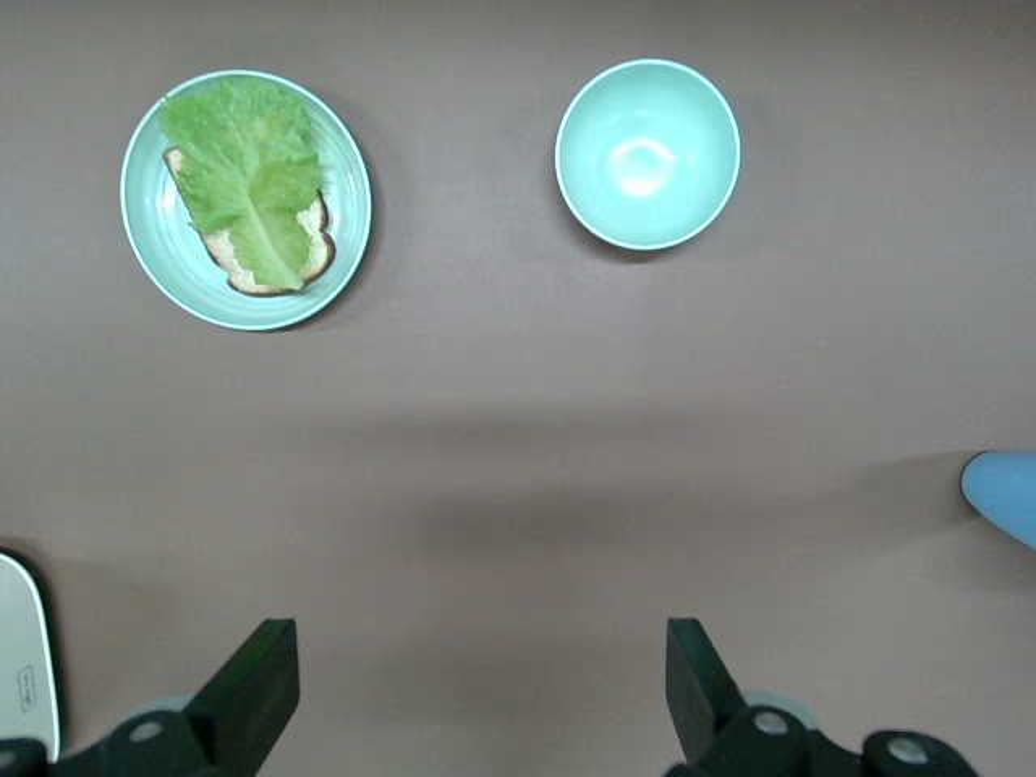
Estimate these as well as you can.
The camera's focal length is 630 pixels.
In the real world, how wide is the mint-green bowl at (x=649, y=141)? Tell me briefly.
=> Somewhere near 5.4 inches.
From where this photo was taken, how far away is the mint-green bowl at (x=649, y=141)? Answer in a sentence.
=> It's 19.7 inches away.
